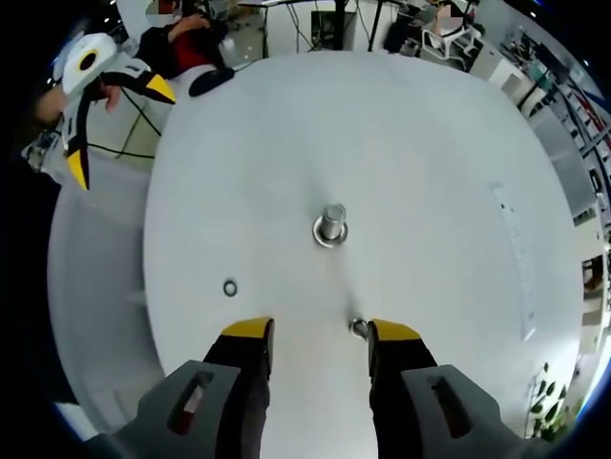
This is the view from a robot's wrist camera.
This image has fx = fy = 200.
**Question:** How far is the small bolt near (358,328) to the spot at (469,241) in millimeters? Tell me briefly.
**Answer:** I'd say 195 mm.

**Question:** i need the depth for the small bolt near (358,328)
I need it in millimeters. Tell me briefly.
**Answer:** The depth is 188 mm.

**Question:** Camera distance of the spot at (469,241) in millimeters? Tell me briefly.
**Answer:** 221 mm from the camera.

**Question:** Is distance camera to the spot at (333,339) smaller than 350 mm? Reply YES or NO.
**Answer:** YES

**Question:** Tell me the distance from the viewpoint to the spot at (178,331). I need it in millimeters. Tell me briefly.
**Answer:** Maybe 194 mm.

**Question:** Camera-to-spot at (317,234) range in millimeters? Tell me briefly.
**Answer:** Roughly 208 mm.

